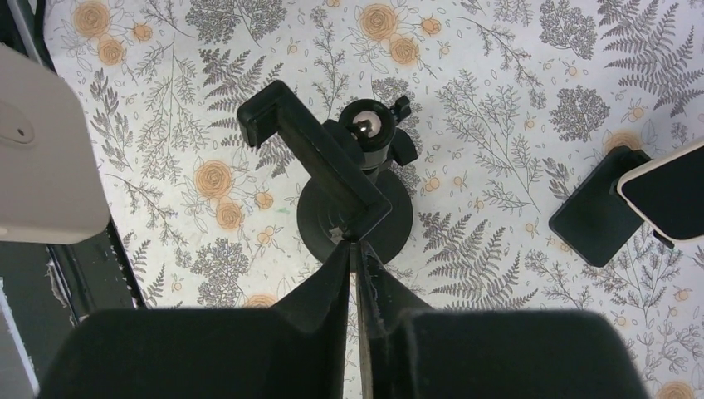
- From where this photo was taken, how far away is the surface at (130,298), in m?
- 0.368m
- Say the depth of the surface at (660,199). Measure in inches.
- 11.4in
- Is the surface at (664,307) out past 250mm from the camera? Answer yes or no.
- Yes
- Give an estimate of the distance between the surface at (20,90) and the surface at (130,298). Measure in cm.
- 29.7cm
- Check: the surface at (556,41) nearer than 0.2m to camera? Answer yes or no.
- No
